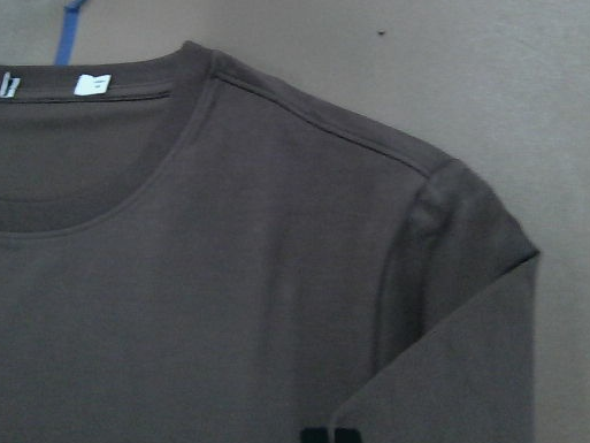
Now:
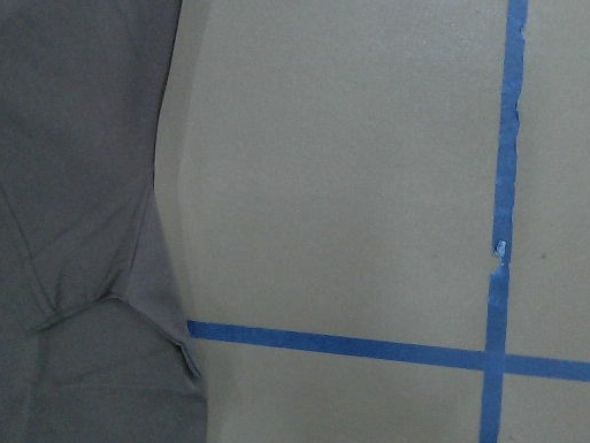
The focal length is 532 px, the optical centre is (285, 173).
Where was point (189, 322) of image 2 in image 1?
out of view
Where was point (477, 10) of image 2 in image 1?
out of view
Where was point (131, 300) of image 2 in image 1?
out of view
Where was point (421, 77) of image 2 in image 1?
out of view
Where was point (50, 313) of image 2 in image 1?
out of view
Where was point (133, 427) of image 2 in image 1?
out of view
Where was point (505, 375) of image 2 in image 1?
out of view
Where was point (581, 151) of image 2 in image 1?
out of view
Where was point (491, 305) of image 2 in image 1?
out of view
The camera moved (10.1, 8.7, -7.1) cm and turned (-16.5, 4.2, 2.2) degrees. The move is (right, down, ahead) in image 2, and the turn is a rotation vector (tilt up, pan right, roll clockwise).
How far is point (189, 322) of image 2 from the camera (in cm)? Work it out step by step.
Same point in image 1: out of view, so can't triangulate
Estimated depth ≈ 30.2 cm
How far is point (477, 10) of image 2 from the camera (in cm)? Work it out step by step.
Same point in image 1: out of view, so can't triangulate
Estimated depth ≈ 28.6 cm
